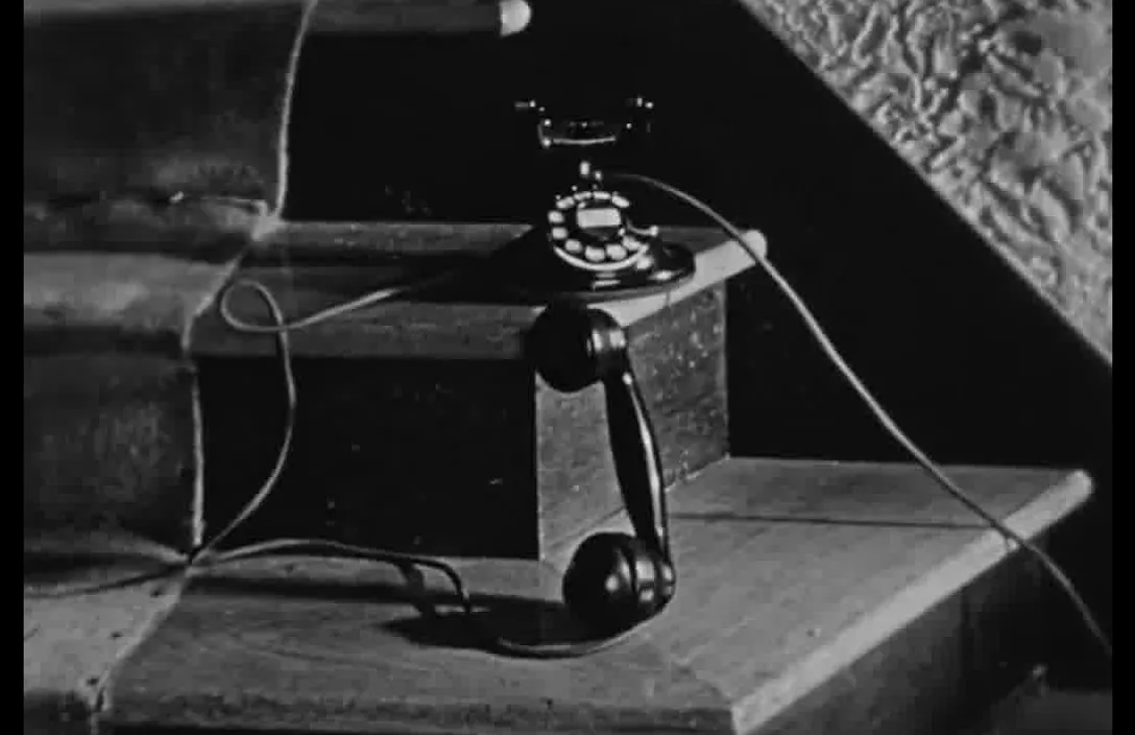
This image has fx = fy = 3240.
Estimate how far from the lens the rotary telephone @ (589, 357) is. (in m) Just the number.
2.091
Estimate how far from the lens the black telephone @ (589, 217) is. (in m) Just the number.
2.248
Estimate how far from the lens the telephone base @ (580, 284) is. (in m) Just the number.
2.224
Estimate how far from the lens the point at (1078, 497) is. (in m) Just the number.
2.386
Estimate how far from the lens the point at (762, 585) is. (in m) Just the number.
2.168
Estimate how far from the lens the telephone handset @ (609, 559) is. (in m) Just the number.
2.050
